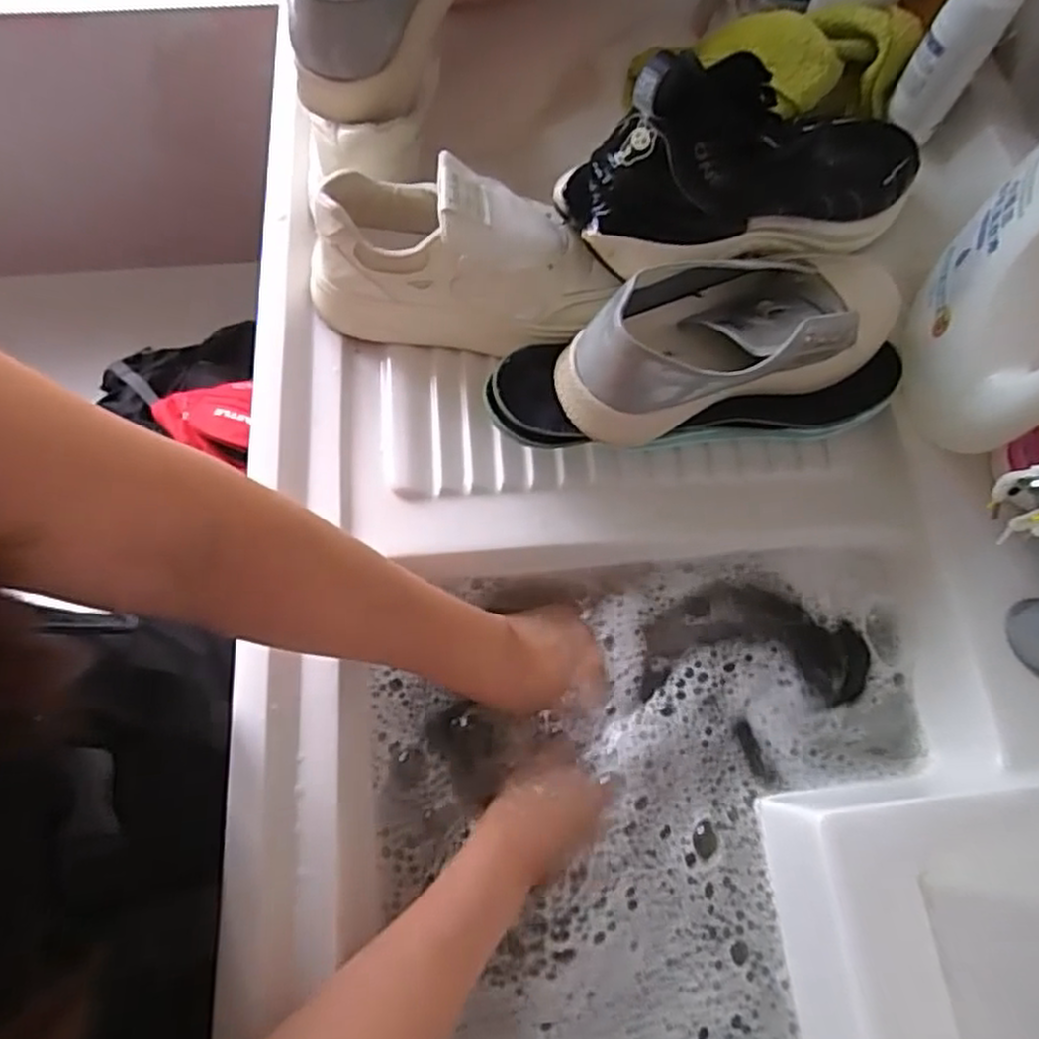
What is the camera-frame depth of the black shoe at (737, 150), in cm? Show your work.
Opposite edges: (553, 191), (920, 150)
Actual span across the line of sight ≈ 25.4 cm
Span in the image = √((920 − 553)² + (191 − 150)²) = 369 px
Focal length ≈ 730 px
Depth = focal length × actual span / span in the image = 730 × 25.4 / 369 = 50.2 cm
